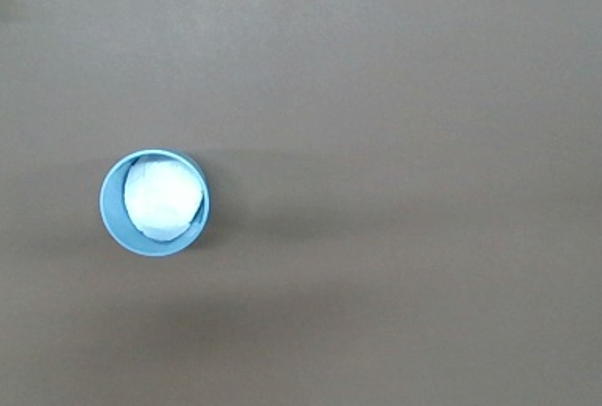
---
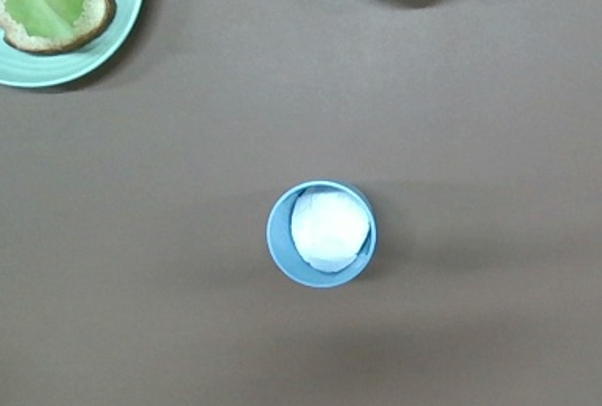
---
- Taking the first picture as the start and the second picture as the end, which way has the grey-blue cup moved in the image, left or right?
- Right.
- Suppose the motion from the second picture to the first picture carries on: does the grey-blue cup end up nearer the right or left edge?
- Left.
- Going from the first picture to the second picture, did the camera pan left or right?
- Left.
